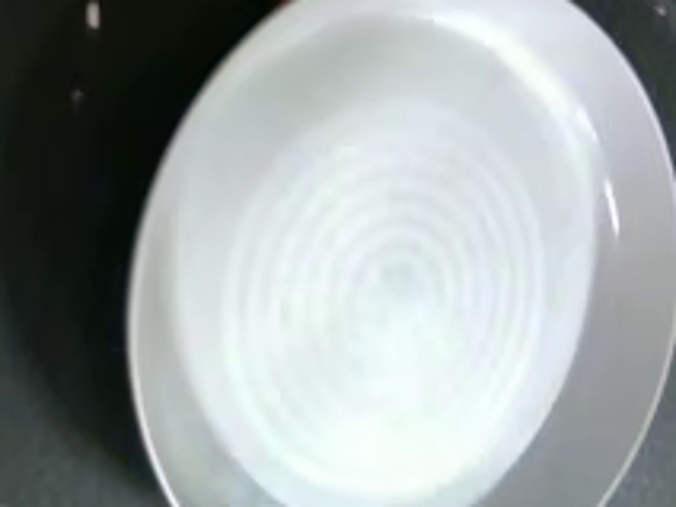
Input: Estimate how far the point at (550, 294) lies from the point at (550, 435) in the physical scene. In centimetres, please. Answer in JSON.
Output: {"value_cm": 4.7}
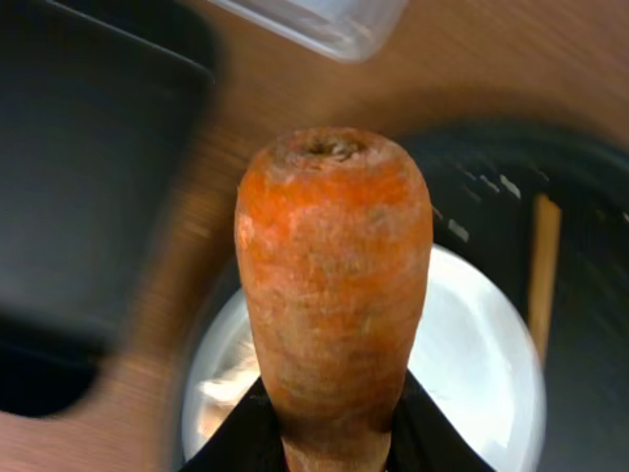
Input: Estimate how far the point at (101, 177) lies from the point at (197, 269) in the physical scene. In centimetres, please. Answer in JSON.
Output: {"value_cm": 6.6}
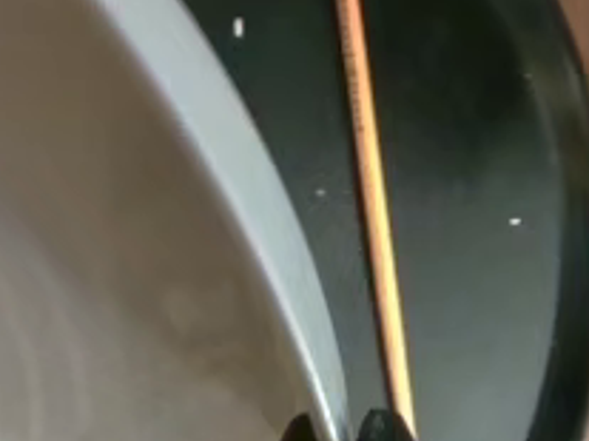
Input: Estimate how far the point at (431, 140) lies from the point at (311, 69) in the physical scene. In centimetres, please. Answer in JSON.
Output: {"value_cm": 7.9}
